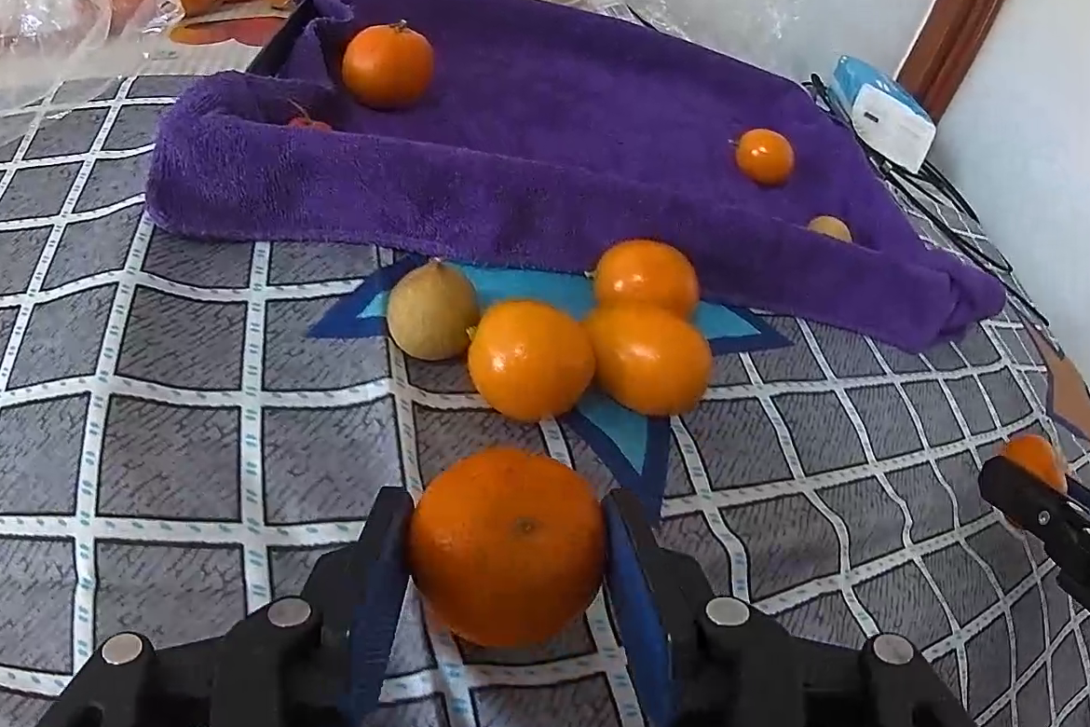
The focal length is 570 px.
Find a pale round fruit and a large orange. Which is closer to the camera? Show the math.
Pale round fruit: pixel (432, 309), depth ≈ 15.1 cm
Large orange: pixel (507, 550), depth ≈ 9.7 cm
Compare the depths: 9.7 < 15.1
Answer: large orange
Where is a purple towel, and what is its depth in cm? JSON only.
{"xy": [563, 149], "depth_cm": 24.9}
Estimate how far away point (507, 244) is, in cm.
18.7
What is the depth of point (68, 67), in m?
0.20
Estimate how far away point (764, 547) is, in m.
0.15
